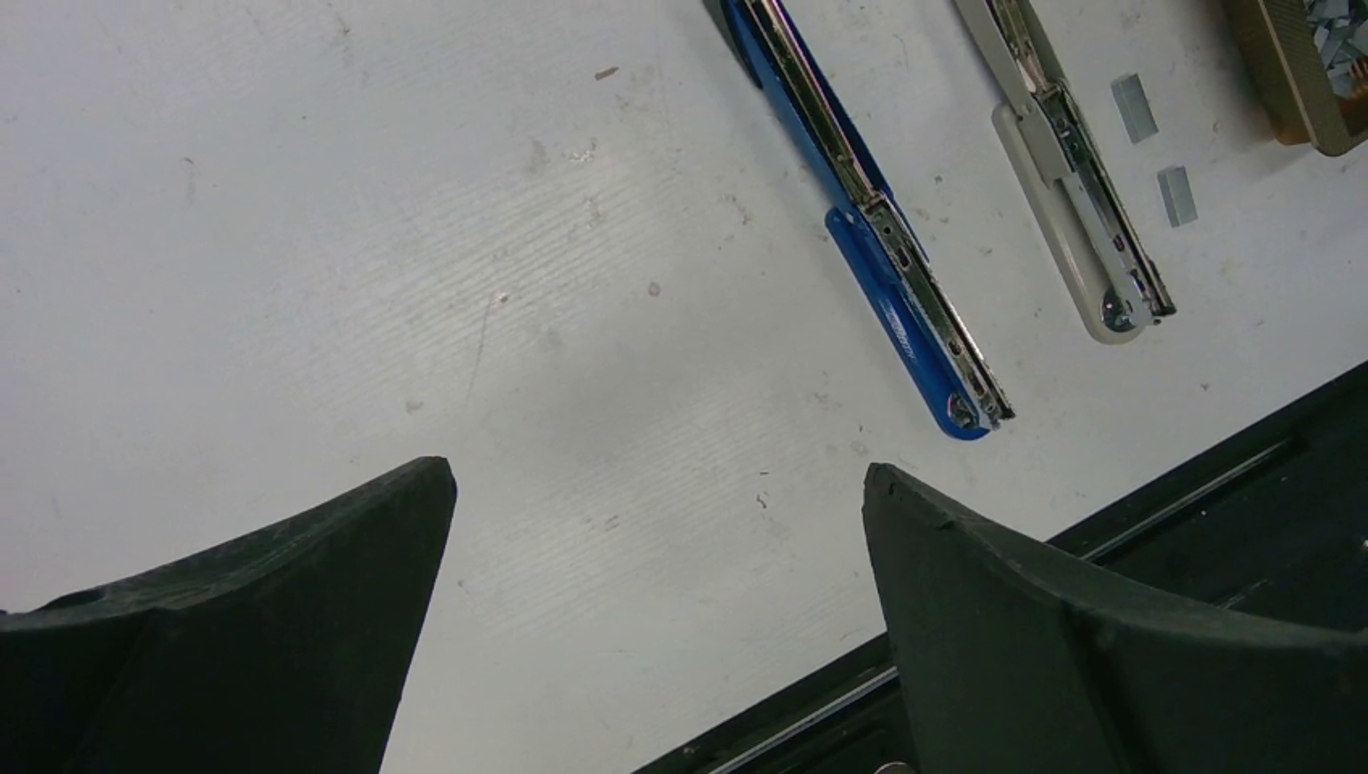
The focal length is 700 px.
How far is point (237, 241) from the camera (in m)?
0.335
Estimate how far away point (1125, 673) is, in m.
0.061
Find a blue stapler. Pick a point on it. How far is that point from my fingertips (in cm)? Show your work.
Where the fingertips would meet: pixel (655, 475), depth ≈ 14.9 cm
Blue stapler: pixel (867, 224), depth ≈ 35.1 cm
Ahead = object depth - fingertip depth = 35.1 - 14.9 = 20.2 cm
Right of the fingertips ≈ 9.9 cm
Down from the fingertips ≈ -10.3 cm
Total distance = √(ahead² + right² + down²) = √(20.2² + 9.9² + (-10.3)²) = 24.7 cm
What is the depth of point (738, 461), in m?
0.385
